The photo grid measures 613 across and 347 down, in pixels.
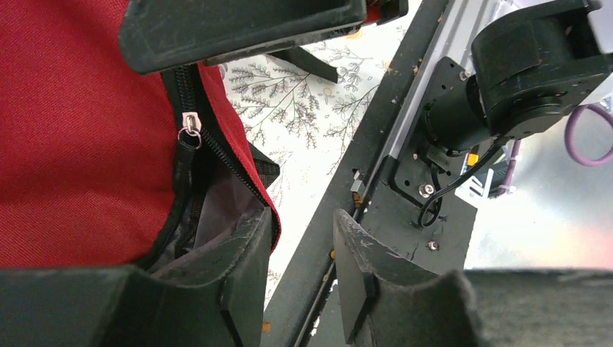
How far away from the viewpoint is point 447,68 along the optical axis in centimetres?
37.5

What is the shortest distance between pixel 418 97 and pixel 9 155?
13.74 inches

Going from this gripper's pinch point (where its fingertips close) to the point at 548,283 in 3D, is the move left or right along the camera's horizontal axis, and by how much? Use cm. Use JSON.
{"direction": "right", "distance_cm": 2.8}

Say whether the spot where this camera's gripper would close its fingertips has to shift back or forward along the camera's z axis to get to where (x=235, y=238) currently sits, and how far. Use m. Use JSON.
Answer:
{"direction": "back", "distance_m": 0.046}

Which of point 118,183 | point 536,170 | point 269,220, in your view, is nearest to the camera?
point 269,220

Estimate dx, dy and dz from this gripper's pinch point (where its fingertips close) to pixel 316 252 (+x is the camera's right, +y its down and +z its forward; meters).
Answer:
(0.009, 0.047, 0.120)

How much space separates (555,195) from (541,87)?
24.7 cm

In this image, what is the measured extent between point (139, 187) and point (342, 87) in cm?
22.1

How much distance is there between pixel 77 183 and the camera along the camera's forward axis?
15.6cm

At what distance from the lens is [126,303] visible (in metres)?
0.033

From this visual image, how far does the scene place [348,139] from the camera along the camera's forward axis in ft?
1.010

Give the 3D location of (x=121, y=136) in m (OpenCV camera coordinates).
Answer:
(-0.097, -0.021, 0.160)

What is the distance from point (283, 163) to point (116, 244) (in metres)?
0.143

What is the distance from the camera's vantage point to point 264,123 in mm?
282

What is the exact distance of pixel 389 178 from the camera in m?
0.307

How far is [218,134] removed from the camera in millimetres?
161

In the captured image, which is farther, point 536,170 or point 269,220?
point 536,170

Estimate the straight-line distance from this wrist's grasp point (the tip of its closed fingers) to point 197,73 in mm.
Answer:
87

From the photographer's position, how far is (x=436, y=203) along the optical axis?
31.0 centimetres

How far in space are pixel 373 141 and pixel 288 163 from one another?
11.0 cm

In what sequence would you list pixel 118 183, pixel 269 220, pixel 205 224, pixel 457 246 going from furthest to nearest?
pixel 457 246 → pixel 205 224 → pixel 118 183 → pixel 269 220

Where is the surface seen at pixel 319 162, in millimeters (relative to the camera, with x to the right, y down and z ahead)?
(10, -14, 290)

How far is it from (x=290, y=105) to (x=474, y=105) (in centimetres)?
16.9

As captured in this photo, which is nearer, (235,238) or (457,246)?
(235,238)

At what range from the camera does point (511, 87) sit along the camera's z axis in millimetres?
221

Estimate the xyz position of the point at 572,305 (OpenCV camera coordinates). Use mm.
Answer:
(27, 13, 31)

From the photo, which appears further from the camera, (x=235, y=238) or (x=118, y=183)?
(x=118, y=183)
